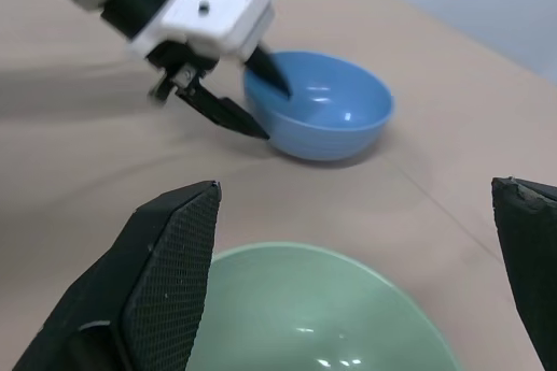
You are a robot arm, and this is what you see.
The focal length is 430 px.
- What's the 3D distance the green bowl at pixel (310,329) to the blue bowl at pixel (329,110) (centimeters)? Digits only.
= 22.1
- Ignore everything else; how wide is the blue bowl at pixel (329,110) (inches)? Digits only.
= 4.5
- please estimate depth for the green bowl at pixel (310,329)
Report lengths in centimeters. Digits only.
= 22.4
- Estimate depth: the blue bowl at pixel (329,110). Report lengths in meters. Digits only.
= 0.401
